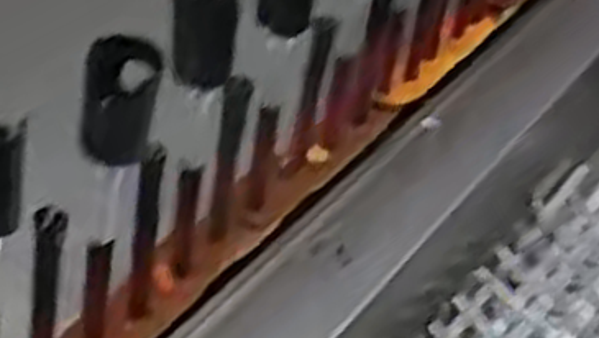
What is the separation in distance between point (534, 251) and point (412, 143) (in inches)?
7.06

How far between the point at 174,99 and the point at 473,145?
0.428 m

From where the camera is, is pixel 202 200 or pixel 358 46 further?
pixel 358 46

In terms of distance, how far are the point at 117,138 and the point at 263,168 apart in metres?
0.251

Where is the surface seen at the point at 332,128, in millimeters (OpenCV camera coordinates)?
(26, -32, 989)

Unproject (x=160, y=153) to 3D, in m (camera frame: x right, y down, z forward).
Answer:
(-0.085, -0.009, 0.759)

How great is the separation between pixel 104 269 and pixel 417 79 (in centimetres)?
43.0

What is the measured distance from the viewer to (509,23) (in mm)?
1218

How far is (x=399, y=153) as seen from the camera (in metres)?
1.048

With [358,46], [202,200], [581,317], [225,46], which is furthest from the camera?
[581,317]

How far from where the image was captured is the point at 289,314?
93.0 centimetres

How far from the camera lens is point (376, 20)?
39.10 inches

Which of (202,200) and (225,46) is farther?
(202,200)

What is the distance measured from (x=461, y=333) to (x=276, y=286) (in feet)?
0.694

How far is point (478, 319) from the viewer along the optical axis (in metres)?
1.073

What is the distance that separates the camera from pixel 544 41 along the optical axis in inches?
46.75

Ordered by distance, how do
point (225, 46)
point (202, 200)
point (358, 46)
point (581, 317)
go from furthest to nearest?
point (581, 317)
point (358, 46)
point (202, 200)
point (225, 46)

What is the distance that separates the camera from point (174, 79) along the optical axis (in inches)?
30.59

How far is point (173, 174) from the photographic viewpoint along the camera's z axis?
0.806 meters

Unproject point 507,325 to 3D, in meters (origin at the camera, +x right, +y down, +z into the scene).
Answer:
(0.175, 0.132, 1.076)

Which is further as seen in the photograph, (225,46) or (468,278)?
(468,278)

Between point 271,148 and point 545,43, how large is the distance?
1.266 feet

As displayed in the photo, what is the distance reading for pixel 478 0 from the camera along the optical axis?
1193 mm
